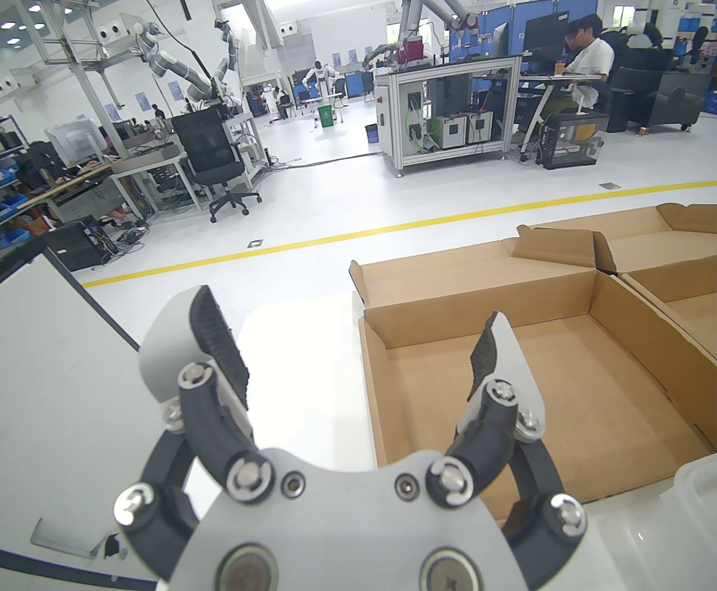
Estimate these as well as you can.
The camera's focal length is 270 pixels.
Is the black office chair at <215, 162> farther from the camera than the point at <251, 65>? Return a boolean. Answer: false
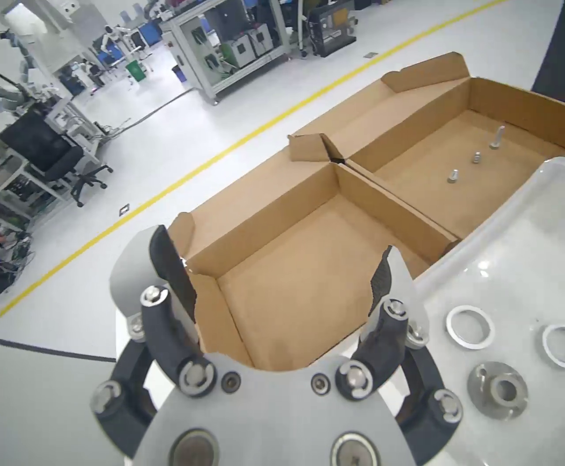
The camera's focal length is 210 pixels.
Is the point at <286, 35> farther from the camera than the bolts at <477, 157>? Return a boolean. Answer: true
